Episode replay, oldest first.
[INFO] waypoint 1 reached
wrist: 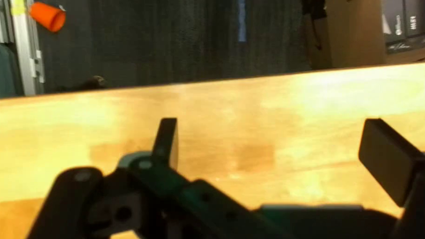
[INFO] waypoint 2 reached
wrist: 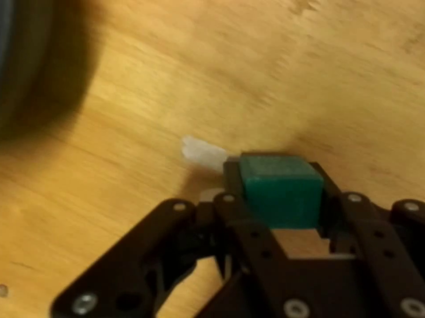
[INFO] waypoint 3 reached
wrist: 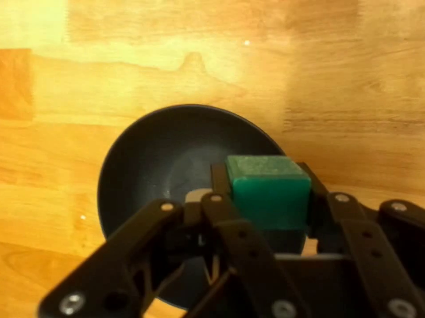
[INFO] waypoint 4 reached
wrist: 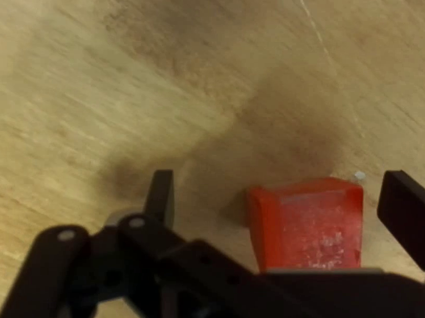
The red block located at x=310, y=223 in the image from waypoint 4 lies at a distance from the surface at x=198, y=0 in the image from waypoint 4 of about 9.7cm.
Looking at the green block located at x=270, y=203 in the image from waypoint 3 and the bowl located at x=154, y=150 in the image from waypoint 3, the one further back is the bowl.
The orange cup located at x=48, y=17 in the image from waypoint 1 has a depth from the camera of 115.6cm.
